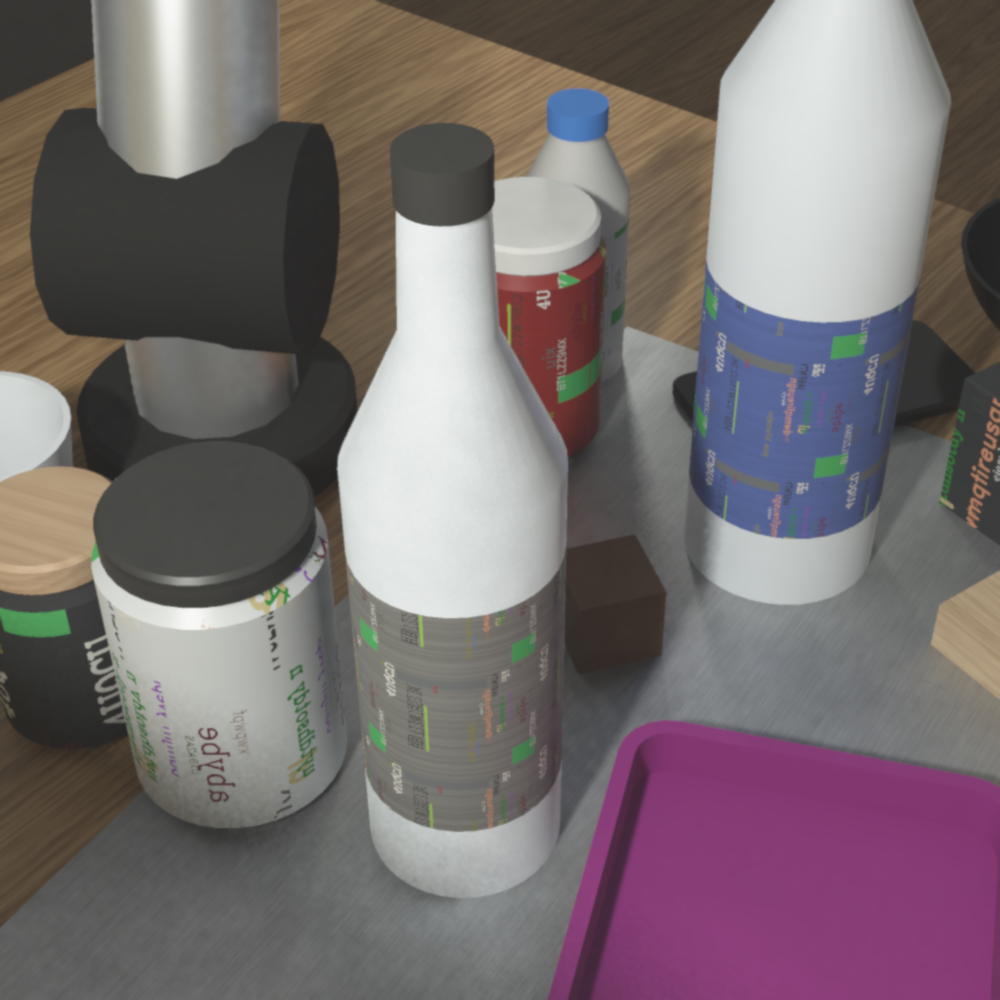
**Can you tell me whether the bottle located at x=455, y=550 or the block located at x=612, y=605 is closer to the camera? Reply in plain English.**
The bottle is nearer the lens.

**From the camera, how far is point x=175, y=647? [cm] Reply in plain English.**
Maybe 61.2cm.

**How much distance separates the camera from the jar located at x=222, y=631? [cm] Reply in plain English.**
It's 60.7cm away.

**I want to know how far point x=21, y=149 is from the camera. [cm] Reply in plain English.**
Depth: 110.7cm.

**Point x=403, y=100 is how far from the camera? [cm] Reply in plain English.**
Maybe 115.4cm.

